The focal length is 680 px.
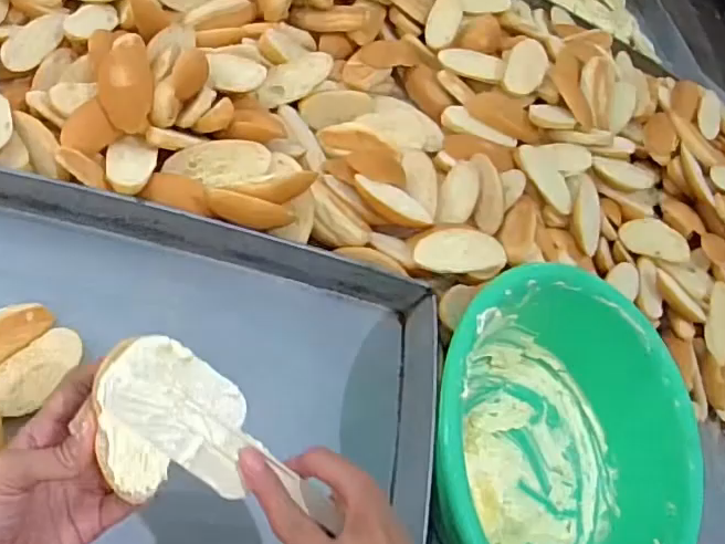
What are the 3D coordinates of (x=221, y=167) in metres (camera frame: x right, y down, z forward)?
(-0.117, -0.089, 0.569)

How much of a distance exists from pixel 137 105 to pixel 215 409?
0.983 ft

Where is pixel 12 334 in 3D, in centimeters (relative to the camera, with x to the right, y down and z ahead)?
(-25.3, 4.4, 44.8)

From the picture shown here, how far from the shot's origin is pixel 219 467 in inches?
12.96

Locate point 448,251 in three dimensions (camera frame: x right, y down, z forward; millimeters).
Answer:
(80, -19, 623)

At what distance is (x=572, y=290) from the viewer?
0.616m

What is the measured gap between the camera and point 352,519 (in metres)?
0.325

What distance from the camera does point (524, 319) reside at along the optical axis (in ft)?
2.147

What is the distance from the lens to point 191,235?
545mm

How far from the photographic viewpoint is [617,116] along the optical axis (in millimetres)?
830

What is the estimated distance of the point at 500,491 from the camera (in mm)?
544

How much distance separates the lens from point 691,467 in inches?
23.28

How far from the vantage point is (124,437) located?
11.94 inches
